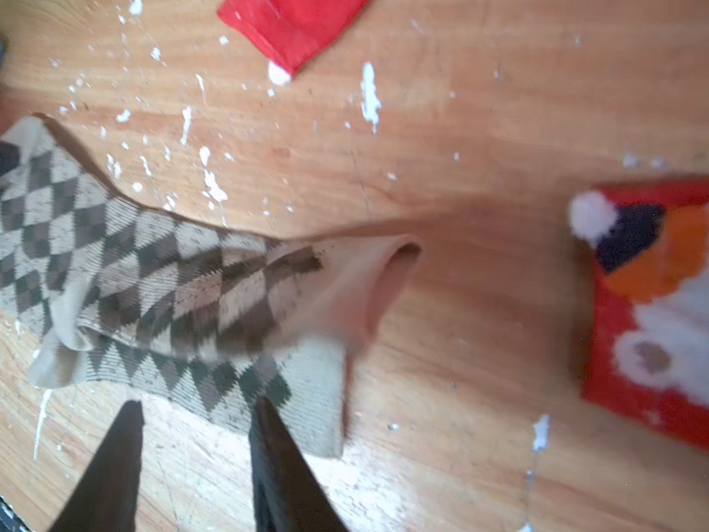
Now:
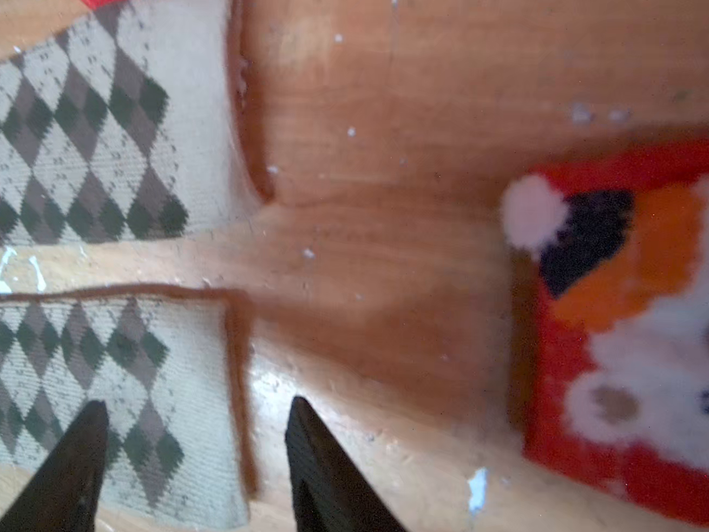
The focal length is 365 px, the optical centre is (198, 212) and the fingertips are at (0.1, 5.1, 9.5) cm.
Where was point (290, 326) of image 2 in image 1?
[394, 291]
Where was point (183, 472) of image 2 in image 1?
[288, 408]
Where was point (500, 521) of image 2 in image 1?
[559, 459]
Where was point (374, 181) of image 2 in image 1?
[471, 191]
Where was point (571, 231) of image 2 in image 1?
[620, 228]
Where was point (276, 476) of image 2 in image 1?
[367, 411]
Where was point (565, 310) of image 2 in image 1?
[615, 283]
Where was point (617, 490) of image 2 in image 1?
[654, 420]
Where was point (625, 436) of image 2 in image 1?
[661, 382]
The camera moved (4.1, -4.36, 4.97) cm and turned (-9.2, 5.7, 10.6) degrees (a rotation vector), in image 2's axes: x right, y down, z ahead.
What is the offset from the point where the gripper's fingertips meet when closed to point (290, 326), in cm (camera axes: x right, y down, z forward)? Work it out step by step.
Match in image 1: (394, 291)
Lens distortion: small
Corrected for the turn = (394, 291) rotated by (9.2, -5.7, -10.6) degrees = (352, 198)
Parallax in y = 198 - 326 = -128 px
Pixels from centre = 198 - 212 = -14 px
Depth = (focal length * move down - pixels from centre * move ahead) / parallax = (365 * (-4.36) - (-14) * 4.97) / (-128) = (-1591.4 - (-69.58)) / (-128) = -1521.82 / (-128) = 11.9 cm
Right of the camera ≈ 3.0 cm
Down from the camera ≈ 3.5 cm
Offset = (right, down, depth) - fingertips = (3.0, 3.5, 11.9) - (0.1, 5.1, 9.5) = (2.9, -1.6, 2.4) cm
Would the fingertips close on that exact spot? no
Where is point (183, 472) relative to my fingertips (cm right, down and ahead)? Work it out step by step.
Match in image 1: (288, 408)
Lens distortion: small
Corrected for the turn = (288, 408) rotated by (9.2, -5.7, -10.6) degrees = (272, 320)
Parallax in y = 320 - 472 = -152 px
Pixels from centre = 320 - 212 = 108 px
Depth = (focal length * move down - pixels from centre * move ahead) / parallax = (365 * (-4.36) - 108 * 4.97) / (-152) = (-1591.4 - 536.76) / (-152) = -2128.16 / (-152) = 14.0 cm
Right of the camera ≈ -0.6 cm
Down from the camera ≈ 9.3 cm
Offset = (right, down, depth) - fingertips = (-0.6, 9.3, 14.0) - (0.1, 5.1, 9.5) = (-0.7, 4.2, 4.5) cm
Would the fingertips close on that exact spot? no
